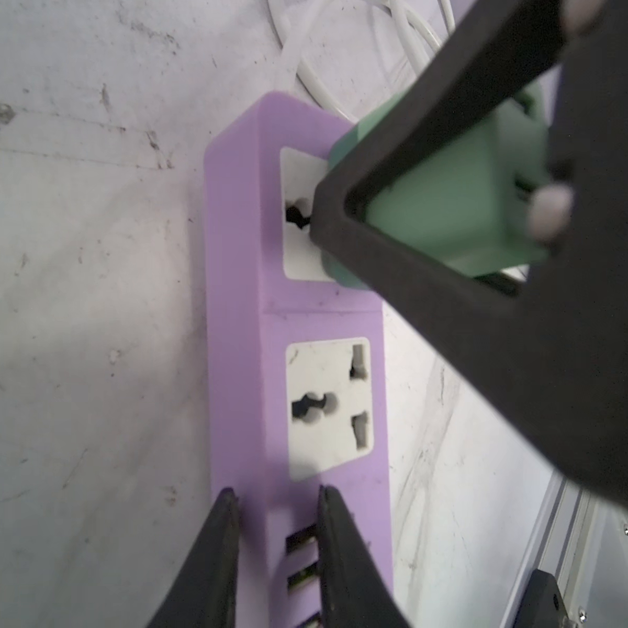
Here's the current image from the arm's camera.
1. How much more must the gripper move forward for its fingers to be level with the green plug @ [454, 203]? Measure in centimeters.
approximately 0.8 centimeters
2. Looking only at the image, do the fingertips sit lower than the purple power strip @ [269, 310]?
yes
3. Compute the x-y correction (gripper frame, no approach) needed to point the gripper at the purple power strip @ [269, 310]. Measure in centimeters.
left: 0.2 centimeters, up: 4.7 centimeters
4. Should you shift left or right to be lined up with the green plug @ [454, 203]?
right
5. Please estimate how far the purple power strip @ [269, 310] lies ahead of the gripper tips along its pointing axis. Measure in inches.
approximately 0.8 inches
